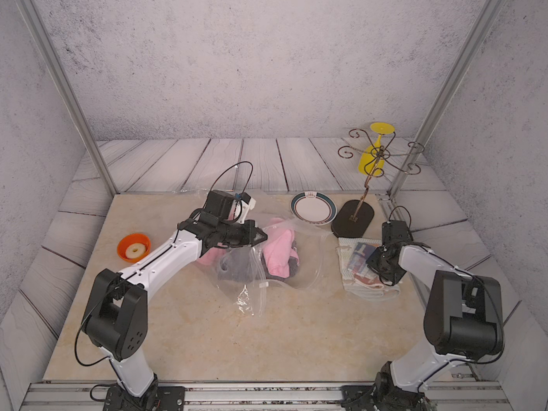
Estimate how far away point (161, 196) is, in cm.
122.9
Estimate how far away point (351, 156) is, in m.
0.892
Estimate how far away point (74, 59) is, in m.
0.866
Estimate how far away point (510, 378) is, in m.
0.747
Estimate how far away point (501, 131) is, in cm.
75.7
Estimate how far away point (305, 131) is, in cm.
106.1
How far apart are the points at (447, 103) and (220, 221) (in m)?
0.837
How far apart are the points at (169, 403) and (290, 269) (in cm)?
49.6
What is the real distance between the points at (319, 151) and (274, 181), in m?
0.217
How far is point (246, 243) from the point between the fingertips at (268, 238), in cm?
10.8
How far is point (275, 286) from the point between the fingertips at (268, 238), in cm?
14.5
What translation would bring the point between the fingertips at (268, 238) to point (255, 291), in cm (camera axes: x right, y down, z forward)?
-3.8, 14.7, -1.4
